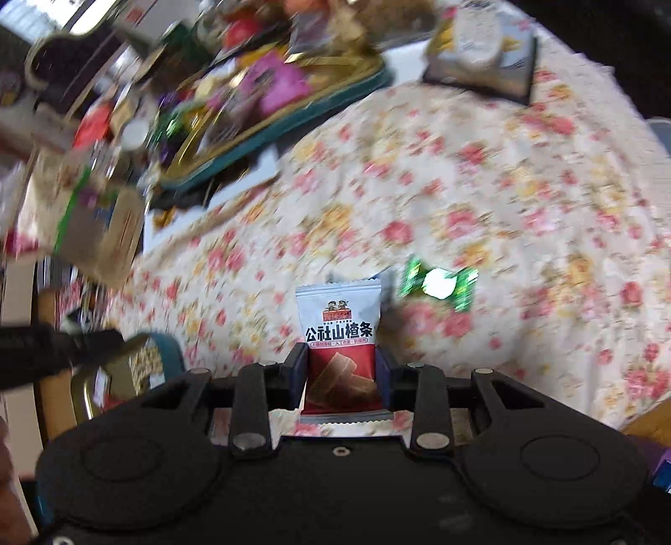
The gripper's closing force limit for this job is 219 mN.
Q: which one closer to camera, the gold tin at (139, 369) or the hawthorn-strip packet at (339, 331)?
A: hawthorn-strip packet
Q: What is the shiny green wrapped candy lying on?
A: The floral tablecloth
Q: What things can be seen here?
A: Snack packet, green wrapped candy, floral tablecloth, gold trays, black gripper
Q: the depth at the point at (308, 100), in centimetres?
A: 29.4
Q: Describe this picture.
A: A black gripper is at a small red and white snack packet on a floral-covered table, with a shiny green wrapped candy nearby and cluttered trays of items at the upper left.
Q: Along the viewing direction, how far away is the point at (553, 292), in centimetres?
A: 21.0
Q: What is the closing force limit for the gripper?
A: The gripper's closing force limit is 219 mN.
